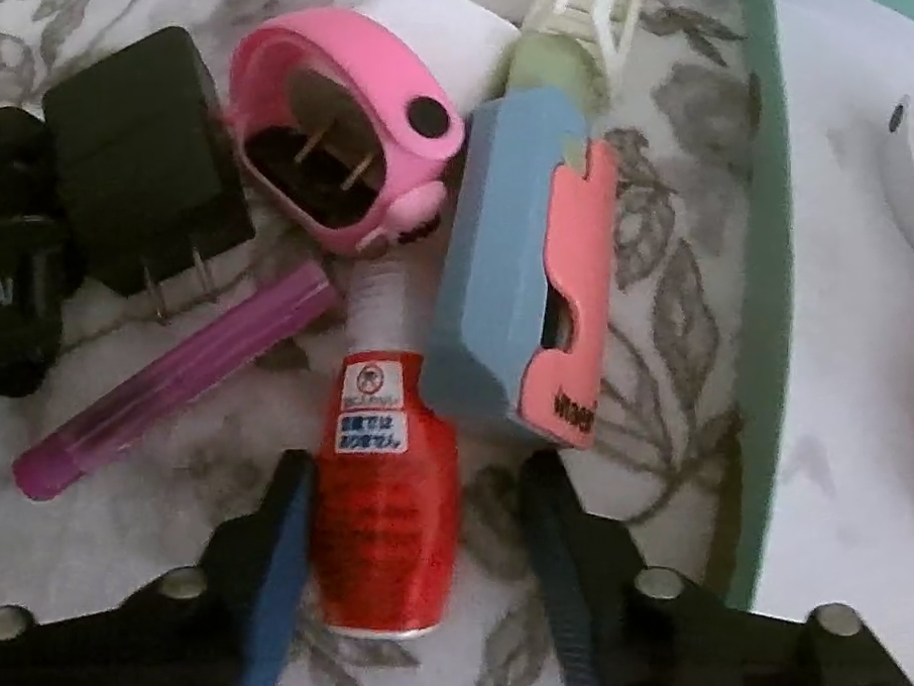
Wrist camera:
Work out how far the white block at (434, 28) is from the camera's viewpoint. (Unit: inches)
about 5.2 inches
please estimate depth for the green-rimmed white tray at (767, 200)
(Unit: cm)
about 13.0 centimetres
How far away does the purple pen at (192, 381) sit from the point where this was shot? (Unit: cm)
about 12.4 centimetres
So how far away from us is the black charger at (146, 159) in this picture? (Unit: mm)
about 124 millimetres
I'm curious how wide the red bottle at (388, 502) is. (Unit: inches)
about 1.0 inches
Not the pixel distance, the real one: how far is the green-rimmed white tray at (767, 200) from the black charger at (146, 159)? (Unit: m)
about 0.143 metres
